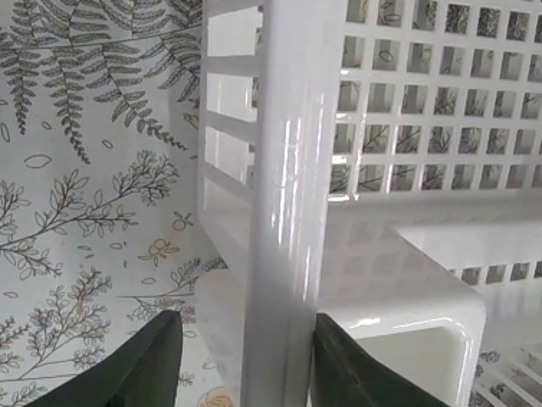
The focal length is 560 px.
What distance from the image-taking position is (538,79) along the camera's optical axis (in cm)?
31.7

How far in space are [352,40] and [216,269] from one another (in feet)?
0.413

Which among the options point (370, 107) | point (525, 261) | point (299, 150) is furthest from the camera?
point (525, 261)

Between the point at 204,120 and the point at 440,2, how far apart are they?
0.128 metres

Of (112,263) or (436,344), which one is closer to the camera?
(436,344)

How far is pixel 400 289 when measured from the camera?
20.5 centimetres

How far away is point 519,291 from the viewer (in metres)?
0.354

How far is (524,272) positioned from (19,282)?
11.46 inches

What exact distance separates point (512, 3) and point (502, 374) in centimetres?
21.2

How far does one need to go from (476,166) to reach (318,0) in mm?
224

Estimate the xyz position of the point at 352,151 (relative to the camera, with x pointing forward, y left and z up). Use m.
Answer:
(0.279, -0.040, 0.025)

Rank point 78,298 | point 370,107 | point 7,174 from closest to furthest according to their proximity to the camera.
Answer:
point 7,174, point 78,298, point 370,107

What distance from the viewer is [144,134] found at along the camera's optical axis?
0.248 metres

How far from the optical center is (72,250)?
0.807ft

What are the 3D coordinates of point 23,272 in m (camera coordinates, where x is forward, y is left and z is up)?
(0.239, 0.108, -0.030)

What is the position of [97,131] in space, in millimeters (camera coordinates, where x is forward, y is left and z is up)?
(239, 74, 30)

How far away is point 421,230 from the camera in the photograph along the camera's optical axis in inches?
10.84

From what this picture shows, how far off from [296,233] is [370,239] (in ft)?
0.445

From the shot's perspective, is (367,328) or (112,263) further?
(112,263)

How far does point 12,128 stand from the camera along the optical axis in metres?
0.226

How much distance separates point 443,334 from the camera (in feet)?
0.671

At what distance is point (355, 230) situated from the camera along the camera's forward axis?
0.261 metres

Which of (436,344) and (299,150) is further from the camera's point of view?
(436,344)
